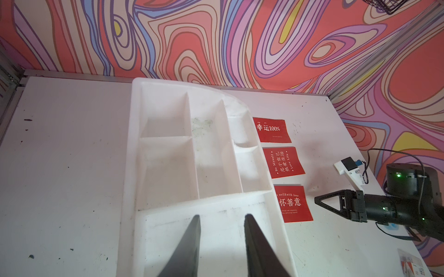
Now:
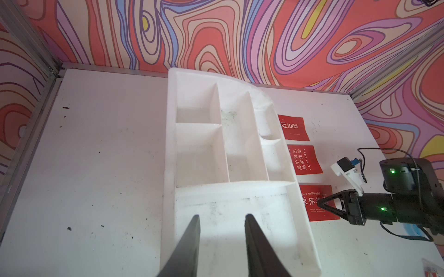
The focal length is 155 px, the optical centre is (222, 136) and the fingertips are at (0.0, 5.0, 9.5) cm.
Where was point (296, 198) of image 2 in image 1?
[274, 207]
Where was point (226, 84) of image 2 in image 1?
[197, 93]
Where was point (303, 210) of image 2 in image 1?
[280, 219]
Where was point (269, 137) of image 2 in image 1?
[246, 144]
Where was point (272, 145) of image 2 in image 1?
[250, 152]
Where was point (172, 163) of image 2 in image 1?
[132, 185]
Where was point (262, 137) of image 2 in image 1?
[237, 145]
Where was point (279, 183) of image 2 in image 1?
[255, 193]
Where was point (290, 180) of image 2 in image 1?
[267, 188]
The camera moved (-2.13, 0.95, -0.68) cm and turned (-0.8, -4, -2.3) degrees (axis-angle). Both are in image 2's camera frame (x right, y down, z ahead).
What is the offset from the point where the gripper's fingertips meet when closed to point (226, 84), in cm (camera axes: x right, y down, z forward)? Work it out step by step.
Match in image 1: (197, 93)
Lens distortion: small
Corrected for the turn = (197, 93) rotated by (0.8, 4, 2.3) degrees = (210, 90)
Shift in x = 210 - 226 = -16 px
Pixels from centre = 210 - 222 = -12 px
Depth = (focal length · move right - pixels from centre · move ahead) / shift = (155 · (-2.13) - (-12) · (-0.68)) / (-16) = (-330.15 - 8.16) / (-16) = -338.31 / (-16) = 21.1 cm
Right of the camera ≈ 0.5 cm
Down from the camera ≈ -6.6 cm
Offset = (right, down, depth) - fingertips = (0.5, -6.6, 21.1) - (0.0, 5.0, 9.5) = (0.5, -11.6, 11.6) cm
Between the fingers? no
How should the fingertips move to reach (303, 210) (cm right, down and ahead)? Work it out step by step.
Match in image 1: (280, 219)
Lens distortion: small
Corrected for the turn = (280, 219) rotated by (0.8, 4, 2.3) degrees = (289, 221)
Shift in x = 289 - 303 = -14 px
Pixels from centre = 289 - 222 = 67 px
Depth = (focal length · move right - pixels from centre · move ahead) / shift = (155 · (-2.13) - 67 · (-0.68)) / (-14) = (-330.15 - (-45.56)) / (-14) = -284.59 / (-14) = 20.3 cm
Right of the camera ≈ 10.6 cm
Down from the camera ≈ 9.2 cm
Offset = (right, down, depth) - fingertips = (10.6, 9.2, 20.3) - (0.0, 5.0, 9.5) = (10.6, 4.2, 10.8) cm
Between the fingers? no
